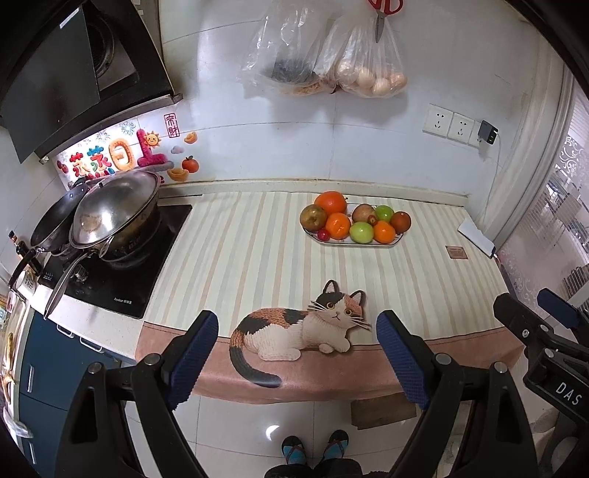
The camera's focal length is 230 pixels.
Find the depth of the printed cat.
Answer: 0.421 m
Find the depth of the lidded wok.
Answer: 0.394 m
Find the depth of the brownish pear.
Answer: 0.523 m
Find the depth of the striped cloth.
Answer: 0.533 m
Find the depth of the dark red fruit.
Answer: 0.522 m
Find the depth of the oval plate.
Answer: 0.533 m
